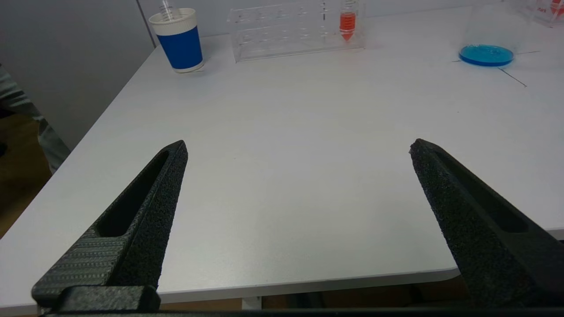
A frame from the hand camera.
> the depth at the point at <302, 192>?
27.4 cm
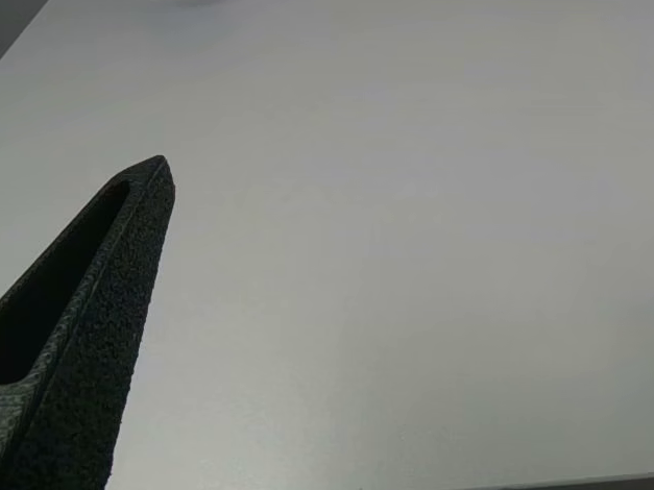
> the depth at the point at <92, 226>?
10.4 cm
